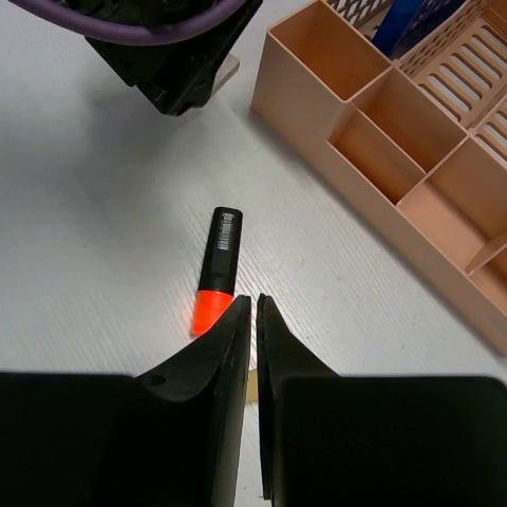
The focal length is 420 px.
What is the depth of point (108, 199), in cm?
33.2
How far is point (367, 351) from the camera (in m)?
0.334
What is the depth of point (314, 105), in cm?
32.4
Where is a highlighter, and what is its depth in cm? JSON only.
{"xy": [219, 268], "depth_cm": 31.6}
